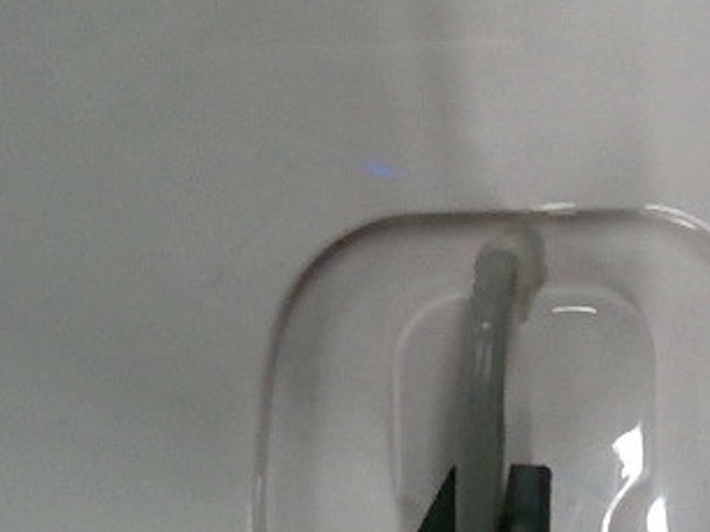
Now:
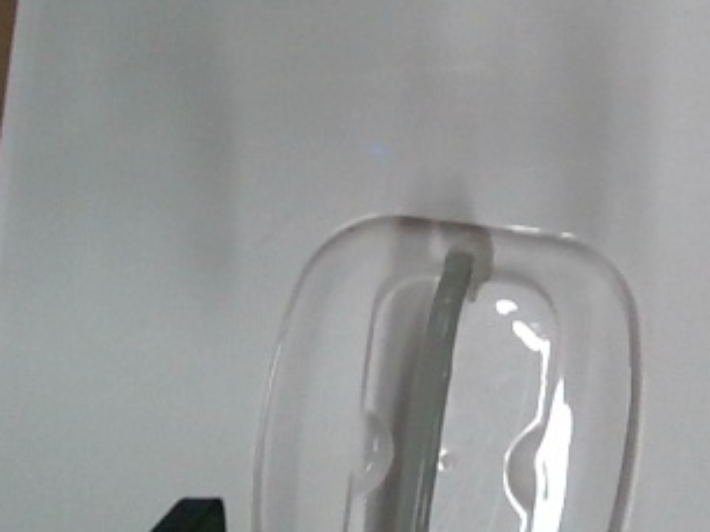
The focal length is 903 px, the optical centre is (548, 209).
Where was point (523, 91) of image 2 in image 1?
[552, 11]
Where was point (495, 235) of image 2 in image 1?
[541, 221]
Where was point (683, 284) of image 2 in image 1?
out of view
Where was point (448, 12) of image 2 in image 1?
out of view
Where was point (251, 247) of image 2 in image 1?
[200, 291]
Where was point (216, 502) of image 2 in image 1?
on the gripper
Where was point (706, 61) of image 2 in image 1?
out of view
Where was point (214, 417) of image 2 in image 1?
out of view
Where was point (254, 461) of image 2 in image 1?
out of view
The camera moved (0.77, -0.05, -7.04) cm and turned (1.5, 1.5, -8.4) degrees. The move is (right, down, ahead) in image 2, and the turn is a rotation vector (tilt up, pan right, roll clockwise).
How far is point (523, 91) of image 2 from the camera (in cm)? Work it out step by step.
Same point in image 1: (552, 11)
Lens distortion: small
Corrected for the turn = (552, 11) rotated by (-1.5, -1.5, 8.4) degrees = (555, 37)
Disparity in y = 37 − 91 = -54 px
Pixels from centre = 37 − 209 = -172 px
Depth = (focal length × move down − pixels from centre × move ahead) ÷ disparity = (903 × (-0.05) − (-172) × (-7.04)) ÷ (-54) = (-45.15 − 1210.88) ÷ (-54) = -1256.03 ÷ (-54) = 23.3 cm
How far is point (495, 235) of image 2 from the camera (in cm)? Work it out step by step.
Same point in image 1: (541, 221)
Lens distortion: small
Corrected for the turn = (541, 221) rotated by (-1.5, -1.5, 8.4) degrees = (514, 242)
Disparity in x = 514 − 495 = 19 px
Pixels from centre = 514 − 548 = -34 px
Depth = (focal length × move right − pixels from centre × move ahead) ÷ disparity = (903 × 0.77 − (-34) × (-7.04)) ÷ 19 = (695.31 − 239.36) ÷ 19 = 455.95 ÷ 19 = 24.0 cm
